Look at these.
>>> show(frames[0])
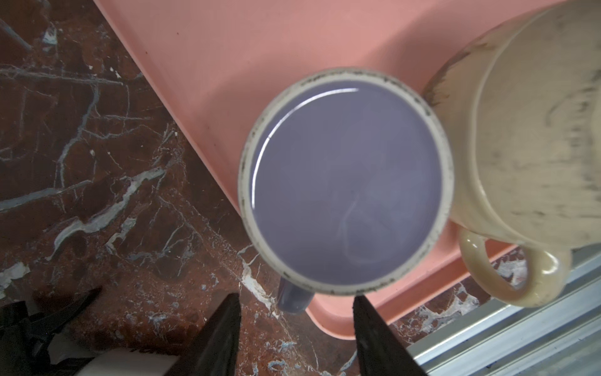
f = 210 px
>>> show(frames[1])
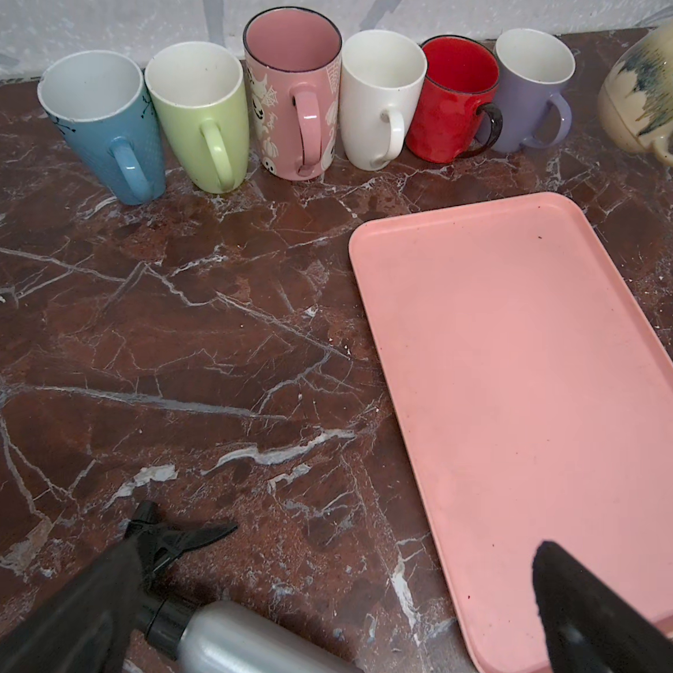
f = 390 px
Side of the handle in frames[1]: left.
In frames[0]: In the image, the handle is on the right.
